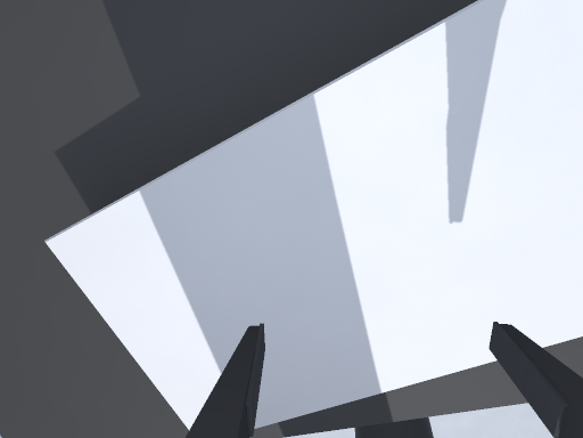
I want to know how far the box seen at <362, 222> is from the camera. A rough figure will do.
About 13 cm.

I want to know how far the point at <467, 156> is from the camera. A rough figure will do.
About 12 cm.

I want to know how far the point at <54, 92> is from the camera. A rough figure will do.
About 16 cm.

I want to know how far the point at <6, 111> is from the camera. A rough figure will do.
About 17 cm.

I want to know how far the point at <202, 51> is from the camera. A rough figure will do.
About 15 cm.

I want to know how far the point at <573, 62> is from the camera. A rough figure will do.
About 11 cm.

